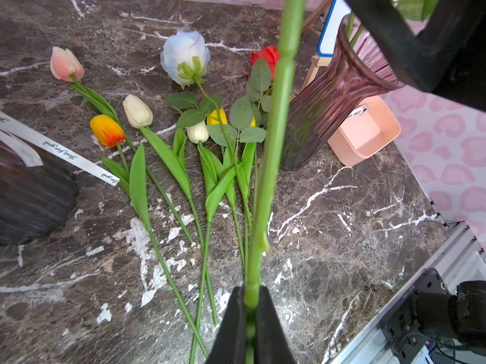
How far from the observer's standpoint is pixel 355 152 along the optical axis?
1.347ft

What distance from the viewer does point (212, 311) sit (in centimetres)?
27.8

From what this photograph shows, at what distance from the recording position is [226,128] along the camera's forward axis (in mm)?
339

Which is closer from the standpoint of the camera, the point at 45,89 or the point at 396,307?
the point at 45,89

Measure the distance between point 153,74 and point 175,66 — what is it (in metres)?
0.07

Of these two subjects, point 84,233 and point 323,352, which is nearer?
point 84,233

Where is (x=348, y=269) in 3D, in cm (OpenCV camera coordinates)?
(19.5, 15.0, 36.8)

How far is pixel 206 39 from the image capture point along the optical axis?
44.1 centimetres

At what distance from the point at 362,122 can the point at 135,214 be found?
1.784 ft

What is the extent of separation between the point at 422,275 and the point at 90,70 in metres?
0.72

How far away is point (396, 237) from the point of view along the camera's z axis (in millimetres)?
431

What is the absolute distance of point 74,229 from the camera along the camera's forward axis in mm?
262

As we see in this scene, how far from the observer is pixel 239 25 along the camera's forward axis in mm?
490

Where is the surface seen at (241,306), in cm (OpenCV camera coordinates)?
(0.0, 4.0, 7.1)

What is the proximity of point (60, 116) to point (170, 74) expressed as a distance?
167mm

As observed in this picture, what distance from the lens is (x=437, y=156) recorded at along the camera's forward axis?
21.34 inches

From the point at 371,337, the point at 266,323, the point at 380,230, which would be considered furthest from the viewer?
the point at 380,230

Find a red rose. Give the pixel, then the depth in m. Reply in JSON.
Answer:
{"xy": [265, 56], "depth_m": 0.394}
